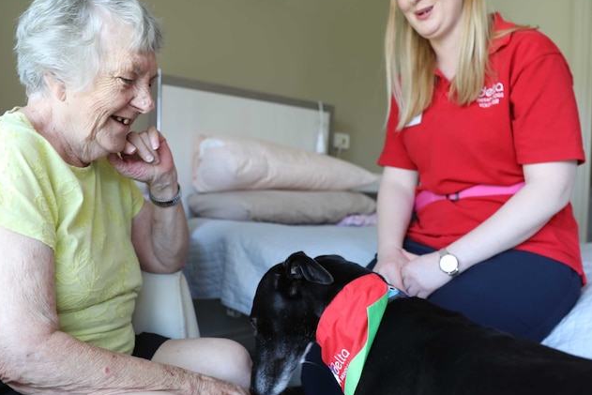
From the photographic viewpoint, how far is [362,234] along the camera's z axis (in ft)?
6.66

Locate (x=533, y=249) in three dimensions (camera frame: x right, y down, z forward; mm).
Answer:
(533, 116, 1186)

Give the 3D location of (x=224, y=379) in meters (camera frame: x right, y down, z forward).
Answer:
(-0.15, 0.39, 1.12)

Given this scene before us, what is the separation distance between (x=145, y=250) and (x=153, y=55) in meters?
0.51

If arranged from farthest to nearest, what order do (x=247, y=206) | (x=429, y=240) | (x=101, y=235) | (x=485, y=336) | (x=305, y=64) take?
1. (x=305, y=64)
2. (x=247, y=206)
3. (x=429, y=240)
4. (x=101, y=235)
5. (x=485, y=336)

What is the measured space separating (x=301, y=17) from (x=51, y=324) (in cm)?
284

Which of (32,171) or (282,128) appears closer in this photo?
(32,171)

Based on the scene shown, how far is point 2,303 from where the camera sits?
2.53ft

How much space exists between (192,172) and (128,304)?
1.44 metres

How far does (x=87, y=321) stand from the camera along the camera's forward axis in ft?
3.26

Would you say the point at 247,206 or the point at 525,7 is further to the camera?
the point at 525,7

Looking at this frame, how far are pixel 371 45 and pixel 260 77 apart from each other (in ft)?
3.84

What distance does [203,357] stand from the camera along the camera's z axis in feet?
3.65

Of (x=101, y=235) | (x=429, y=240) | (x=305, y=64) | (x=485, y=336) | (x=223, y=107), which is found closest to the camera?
(x=485, y=336)

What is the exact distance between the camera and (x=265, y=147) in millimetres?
2471

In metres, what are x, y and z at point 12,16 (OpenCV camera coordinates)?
(-1.10, -0.70, 2.02)

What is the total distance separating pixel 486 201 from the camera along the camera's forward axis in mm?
1283

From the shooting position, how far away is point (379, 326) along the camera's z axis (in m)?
0.96

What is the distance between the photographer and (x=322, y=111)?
3302 millimetres

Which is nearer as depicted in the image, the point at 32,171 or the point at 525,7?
the point at 32,171

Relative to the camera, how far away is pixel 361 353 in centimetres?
91

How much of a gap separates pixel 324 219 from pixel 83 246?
1539 mm

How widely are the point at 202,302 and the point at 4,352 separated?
71.3 inches
